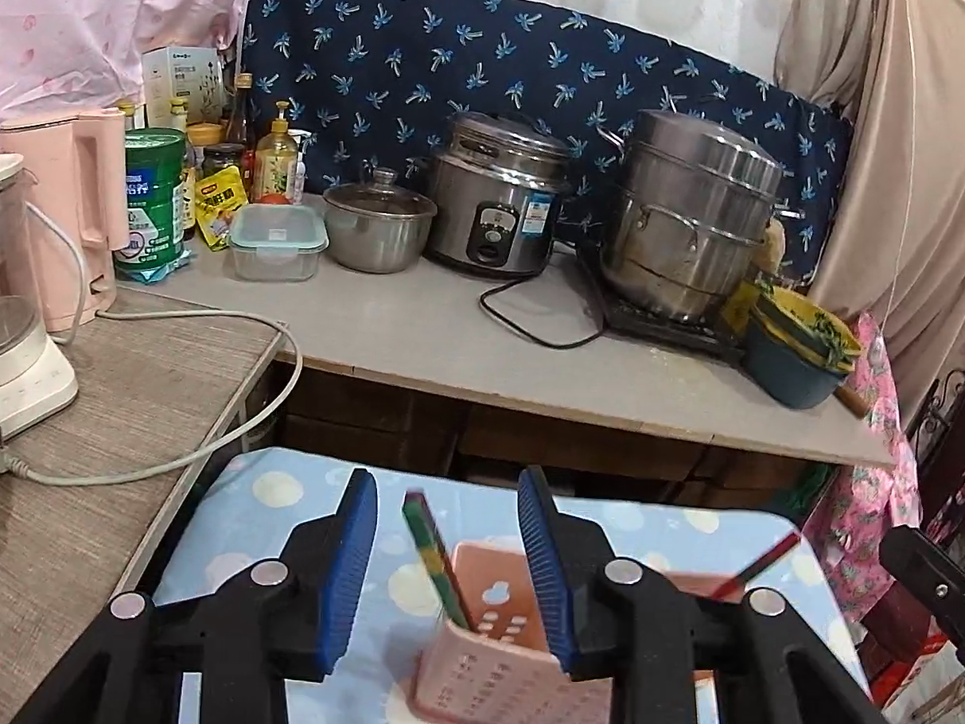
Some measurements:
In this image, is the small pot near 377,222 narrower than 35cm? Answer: Yes.
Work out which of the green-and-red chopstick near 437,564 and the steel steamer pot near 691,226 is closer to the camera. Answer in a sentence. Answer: Comparing how far the green-and-red chopstick near 437,564 and the steel steamer pot near 691,226 are from the camera, the nearer is the green-and-red chopstick.
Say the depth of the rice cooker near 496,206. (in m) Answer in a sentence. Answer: The camera is separated from the rice cooker near 496,206 by 0.755m.
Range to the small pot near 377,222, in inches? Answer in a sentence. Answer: The small pot near 377,222 appears at a camera distance of 28.5in.
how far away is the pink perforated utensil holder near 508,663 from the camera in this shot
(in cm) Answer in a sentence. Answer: The pink perforated utensil holder near 508,663 sits 20.5cm from the camera.
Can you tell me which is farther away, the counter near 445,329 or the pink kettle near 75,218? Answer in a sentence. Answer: Checking the counter near 445,329 against the pink kettle near 75,218, the farther from the camera turns out to be the counter.
